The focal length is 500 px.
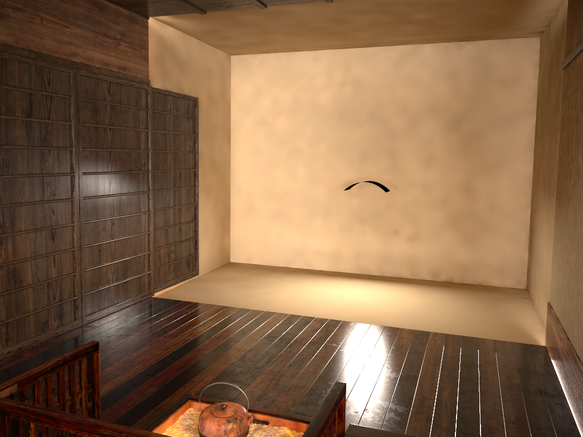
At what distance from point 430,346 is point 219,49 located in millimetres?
4182

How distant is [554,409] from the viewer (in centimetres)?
275

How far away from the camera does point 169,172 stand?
16.9 feet

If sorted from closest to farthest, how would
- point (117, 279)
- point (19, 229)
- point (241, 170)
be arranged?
1. point (19, 229)
2. point (117, 279)
3. point (241, 170)

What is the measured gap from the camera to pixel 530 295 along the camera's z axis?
5.10 meters

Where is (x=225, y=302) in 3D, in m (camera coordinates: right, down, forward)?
(-0.63, 0.95, 4.85)

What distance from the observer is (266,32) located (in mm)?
5208

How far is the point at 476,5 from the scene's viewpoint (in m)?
4.24

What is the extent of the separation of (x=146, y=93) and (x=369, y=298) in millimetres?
2911

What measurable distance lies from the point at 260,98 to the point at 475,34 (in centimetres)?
256

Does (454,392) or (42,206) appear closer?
(454,392)

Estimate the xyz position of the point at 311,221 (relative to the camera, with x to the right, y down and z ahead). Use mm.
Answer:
(247, 210, 6175)

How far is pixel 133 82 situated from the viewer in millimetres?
4450

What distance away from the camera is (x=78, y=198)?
3.89 m

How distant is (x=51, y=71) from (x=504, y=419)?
12.0ft

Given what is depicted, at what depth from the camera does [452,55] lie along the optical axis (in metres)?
5.48

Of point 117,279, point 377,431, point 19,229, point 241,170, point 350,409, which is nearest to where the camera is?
point 377,431

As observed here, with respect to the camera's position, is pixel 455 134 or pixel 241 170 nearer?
pixel 455 134

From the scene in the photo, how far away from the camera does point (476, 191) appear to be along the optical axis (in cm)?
551

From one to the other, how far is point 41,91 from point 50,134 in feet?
1.00

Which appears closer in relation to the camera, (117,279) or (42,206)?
(42,206)

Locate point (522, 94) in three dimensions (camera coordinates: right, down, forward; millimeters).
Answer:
(2415, -1149, 5279)

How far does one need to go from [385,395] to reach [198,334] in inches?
61.4
